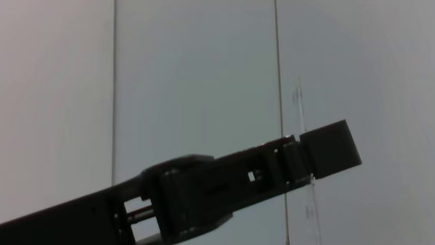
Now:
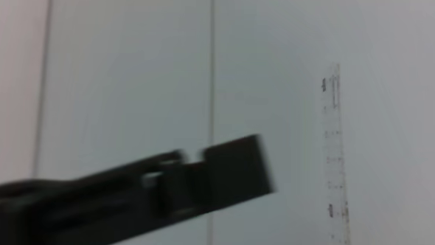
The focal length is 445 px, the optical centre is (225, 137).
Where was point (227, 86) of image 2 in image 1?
[300, 73]
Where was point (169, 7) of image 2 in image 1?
[237, 0]
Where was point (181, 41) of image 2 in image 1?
[251, 32]
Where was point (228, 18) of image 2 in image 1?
[298, 6]
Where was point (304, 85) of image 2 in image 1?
[382, 66]
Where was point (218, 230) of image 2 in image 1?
[299, 214]
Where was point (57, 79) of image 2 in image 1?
[133, 78]
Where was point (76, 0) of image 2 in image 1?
[147, 1]
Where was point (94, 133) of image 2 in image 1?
[171, 126]
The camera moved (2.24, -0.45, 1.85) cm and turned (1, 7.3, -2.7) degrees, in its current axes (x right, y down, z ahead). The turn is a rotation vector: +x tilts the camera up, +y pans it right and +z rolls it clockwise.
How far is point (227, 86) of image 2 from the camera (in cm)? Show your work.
In image 1: (300, 73)
Lens distortion: small
Without the rotation = (300, 73) rotated by (-1, -7.3, 2.7) degrees = (245, 84)
Disparity in x = 245 - 227 = 18 px
Pixels from centre = 245 - 225 = 20 px
Depth = (focal length × move right - pixels from centre × move ahead) / disparity = (445 × 2.24 - 20 × 1.85) / 18 = (996.8 - 37) / 18 = 959.8 / 18 = 53.3 cm
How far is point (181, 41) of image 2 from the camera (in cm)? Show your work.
In image 1: (251, 32)
Lens distortion: small
Without the rotation = (251, 32) rotated by (-1, -7.3, 2.7) degrees = (199, 40)
Disparity in x = 199 - 181 = 18 px
Pixels from centre = 199 - 225 = -26 px
Depth = (focal length × move right - pixels from centre × move ahead) / disparity = (445 × 2.24 - (-26) × 1.85) / 18 = (996.8 - (-48.1)) / 18 = 1044.9 / 18 = 58.1 cm
